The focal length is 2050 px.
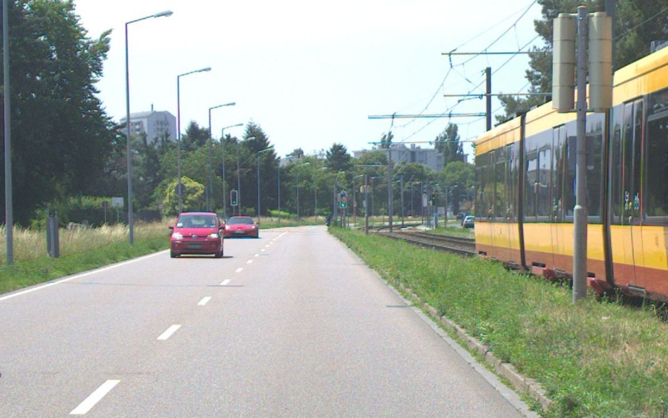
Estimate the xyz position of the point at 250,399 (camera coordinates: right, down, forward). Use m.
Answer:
(-0.69, 1.57, 16.91)

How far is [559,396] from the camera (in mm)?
16067

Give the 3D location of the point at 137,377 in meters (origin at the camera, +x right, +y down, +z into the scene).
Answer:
(-1.81, 1.55, 18.96)

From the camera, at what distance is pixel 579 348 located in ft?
64.2

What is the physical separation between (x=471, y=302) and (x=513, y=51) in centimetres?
4871

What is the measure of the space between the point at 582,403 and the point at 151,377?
5833 millimetres

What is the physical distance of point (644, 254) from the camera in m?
26.7

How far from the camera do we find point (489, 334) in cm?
2328

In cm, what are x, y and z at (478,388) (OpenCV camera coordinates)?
(127, 157, 1803)

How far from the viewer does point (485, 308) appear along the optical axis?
87.3ft

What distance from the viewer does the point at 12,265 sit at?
40792 mm

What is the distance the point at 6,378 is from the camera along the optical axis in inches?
741

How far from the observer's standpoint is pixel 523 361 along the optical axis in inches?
757

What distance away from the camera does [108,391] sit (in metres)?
17.5
